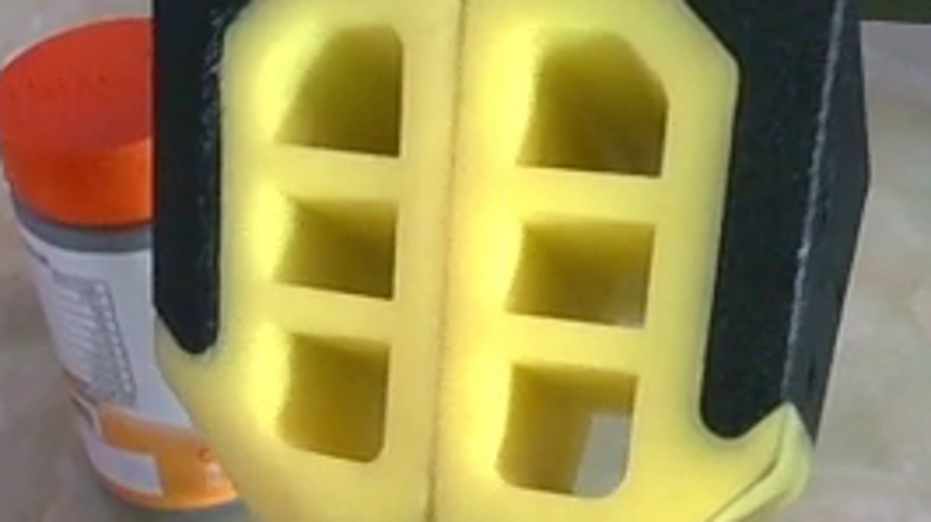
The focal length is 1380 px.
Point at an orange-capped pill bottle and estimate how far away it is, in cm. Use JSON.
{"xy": [71, 99], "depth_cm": 27.7}
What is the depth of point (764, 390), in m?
0.093
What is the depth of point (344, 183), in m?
0.103
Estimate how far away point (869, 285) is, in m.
0.380
